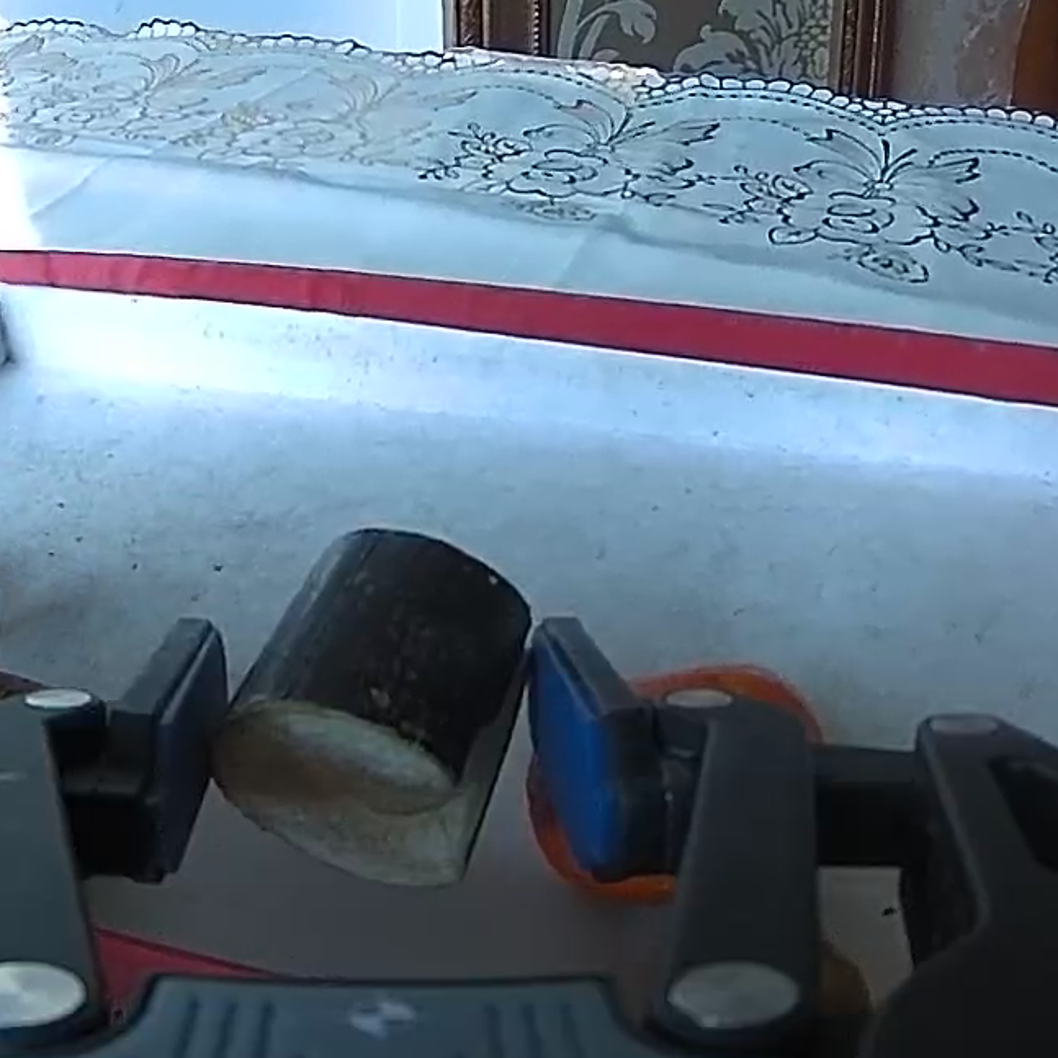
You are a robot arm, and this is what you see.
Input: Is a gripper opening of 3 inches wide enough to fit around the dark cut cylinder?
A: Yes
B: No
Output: A
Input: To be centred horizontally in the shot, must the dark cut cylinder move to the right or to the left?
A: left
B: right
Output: B
